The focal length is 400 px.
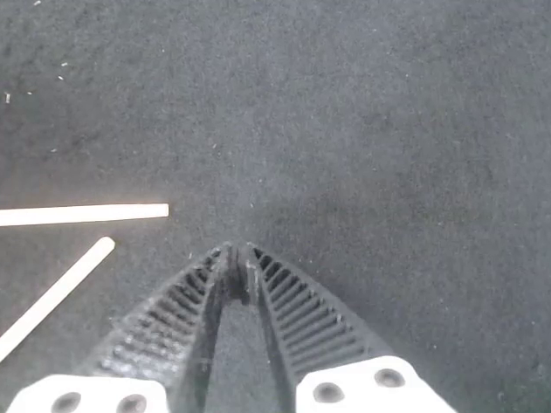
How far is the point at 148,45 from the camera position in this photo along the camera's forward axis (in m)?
0.157

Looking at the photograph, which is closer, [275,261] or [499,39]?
[275,261]

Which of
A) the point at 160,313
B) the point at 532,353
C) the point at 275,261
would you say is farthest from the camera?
the point at 532,353

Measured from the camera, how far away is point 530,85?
0.507 feet

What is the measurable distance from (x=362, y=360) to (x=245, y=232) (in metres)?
0.074

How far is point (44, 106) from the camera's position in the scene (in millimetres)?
155

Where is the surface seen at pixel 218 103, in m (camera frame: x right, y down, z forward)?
(-0.022, -0.040, 0.154)

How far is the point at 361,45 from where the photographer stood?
157 mm

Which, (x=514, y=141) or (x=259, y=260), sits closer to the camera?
(x=259, y=260)

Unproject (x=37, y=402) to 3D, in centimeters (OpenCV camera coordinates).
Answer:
(-4.3, 3.5, 7.2)

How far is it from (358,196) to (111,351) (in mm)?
99

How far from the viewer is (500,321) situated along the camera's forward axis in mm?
146

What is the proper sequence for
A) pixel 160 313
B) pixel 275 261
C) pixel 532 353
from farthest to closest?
pixel 532 353, pixel 275 261, pixel 160 313

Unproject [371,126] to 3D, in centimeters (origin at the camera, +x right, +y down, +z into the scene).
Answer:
(3.7, -3.1, 15.3)

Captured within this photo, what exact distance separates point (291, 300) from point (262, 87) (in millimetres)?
87

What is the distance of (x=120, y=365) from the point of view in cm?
8.3

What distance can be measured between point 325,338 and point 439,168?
9.0 centimetres

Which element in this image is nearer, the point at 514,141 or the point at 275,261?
the point at 275,261

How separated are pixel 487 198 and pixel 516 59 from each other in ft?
0.186

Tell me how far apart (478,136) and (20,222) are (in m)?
0.177

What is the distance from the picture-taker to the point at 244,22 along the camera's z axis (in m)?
0.158

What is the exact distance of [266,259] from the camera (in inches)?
4.97

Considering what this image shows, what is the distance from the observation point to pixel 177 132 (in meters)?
0.153
